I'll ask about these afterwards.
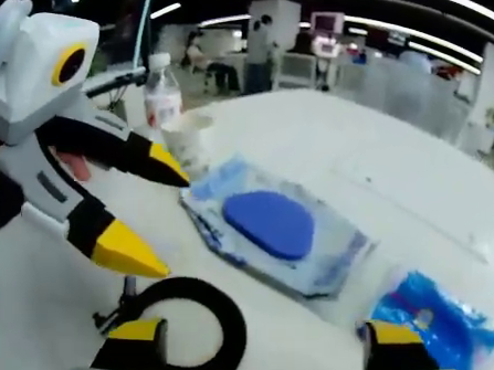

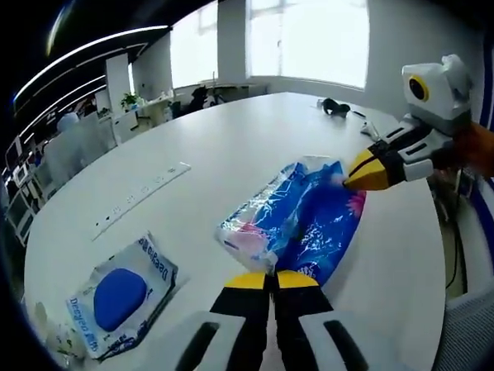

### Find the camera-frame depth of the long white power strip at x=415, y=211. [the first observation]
278mm

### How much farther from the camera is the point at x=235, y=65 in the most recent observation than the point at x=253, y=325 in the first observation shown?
2155mm

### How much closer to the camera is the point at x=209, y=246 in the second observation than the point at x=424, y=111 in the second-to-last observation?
580mm

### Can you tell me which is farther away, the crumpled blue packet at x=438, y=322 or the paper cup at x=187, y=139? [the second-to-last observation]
the paper cup

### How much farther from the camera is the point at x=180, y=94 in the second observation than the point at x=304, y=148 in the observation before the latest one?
1972mm

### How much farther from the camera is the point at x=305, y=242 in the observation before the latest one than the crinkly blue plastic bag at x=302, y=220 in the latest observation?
78mm

